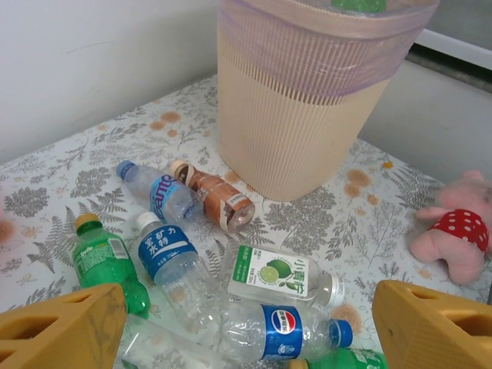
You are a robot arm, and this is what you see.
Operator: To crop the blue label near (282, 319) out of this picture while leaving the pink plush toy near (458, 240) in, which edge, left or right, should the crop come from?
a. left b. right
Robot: a.
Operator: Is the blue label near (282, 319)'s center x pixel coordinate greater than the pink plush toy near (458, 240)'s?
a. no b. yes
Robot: a.
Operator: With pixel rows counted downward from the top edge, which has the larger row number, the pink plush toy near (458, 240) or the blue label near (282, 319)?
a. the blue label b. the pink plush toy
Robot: a.
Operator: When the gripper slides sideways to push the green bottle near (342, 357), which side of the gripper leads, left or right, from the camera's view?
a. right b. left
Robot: a.
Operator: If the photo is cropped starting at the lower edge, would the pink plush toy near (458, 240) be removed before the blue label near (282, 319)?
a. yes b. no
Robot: b.
